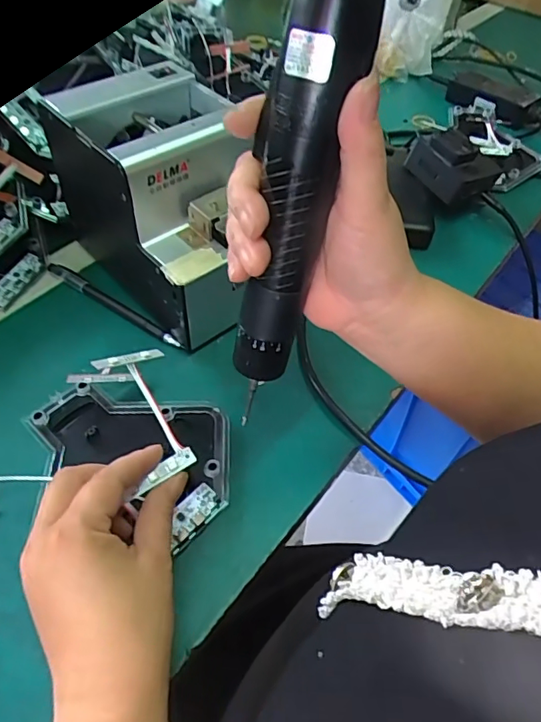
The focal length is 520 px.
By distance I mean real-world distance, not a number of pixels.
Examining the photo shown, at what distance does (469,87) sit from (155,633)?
0.77m

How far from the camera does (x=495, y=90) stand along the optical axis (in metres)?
0.73

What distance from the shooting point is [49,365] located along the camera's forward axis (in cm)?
43.4

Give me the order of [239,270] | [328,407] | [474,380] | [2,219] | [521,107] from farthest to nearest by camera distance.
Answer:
[521,107], [2,219], [328,407], [474,380], [239,270]

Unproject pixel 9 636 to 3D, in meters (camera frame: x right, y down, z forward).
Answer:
(-0.152, 0.160, 0.306)

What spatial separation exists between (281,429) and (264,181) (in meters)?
0.20

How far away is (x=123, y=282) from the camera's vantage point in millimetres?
477

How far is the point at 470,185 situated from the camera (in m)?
0.55

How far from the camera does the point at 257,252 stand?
0.841 ft

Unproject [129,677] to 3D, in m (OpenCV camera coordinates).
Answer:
(-0.062, 0.140, 0.233)

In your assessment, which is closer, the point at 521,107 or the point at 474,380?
the point at 474,380

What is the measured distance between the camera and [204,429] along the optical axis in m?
0.38

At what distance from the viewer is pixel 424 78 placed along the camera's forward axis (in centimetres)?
80.8

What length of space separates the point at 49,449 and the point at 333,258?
0.818 ft

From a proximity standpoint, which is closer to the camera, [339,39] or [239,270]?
[339,39]

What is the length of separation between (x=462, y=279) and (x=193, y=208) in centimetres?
29.2

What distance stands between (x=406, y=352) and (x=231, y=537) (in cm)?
16.6

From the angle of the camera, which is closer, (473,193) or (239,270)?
(239,270)

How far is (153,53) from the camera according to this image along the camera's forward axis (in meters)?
0.58

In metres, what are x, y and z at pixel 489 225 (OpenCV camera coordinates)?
(0.234, -0.145, 0.556)

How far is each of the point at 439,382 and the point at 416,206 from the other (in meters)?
0.31

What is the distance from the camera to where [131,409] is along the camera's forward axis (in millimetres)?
391

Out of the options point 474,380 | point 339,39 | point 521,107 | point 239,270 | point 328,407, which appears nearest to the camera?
point 339,39
